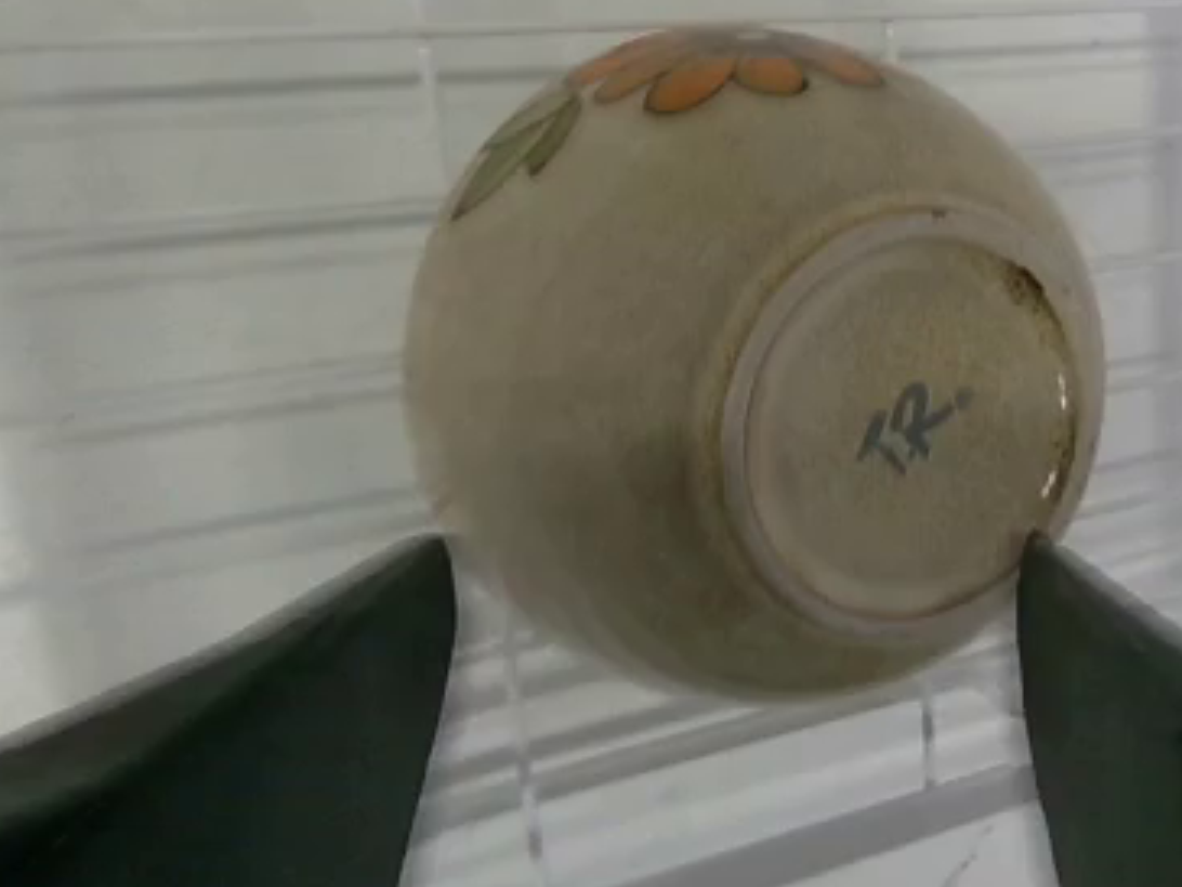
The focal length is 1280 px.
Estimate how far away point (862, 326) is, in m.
0.17
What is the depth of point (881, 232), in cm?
16.5
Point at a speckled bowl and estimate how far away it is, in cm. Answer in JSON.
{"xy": [754, 349], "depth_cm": 16.1}
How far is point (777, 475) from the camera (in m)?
0.16
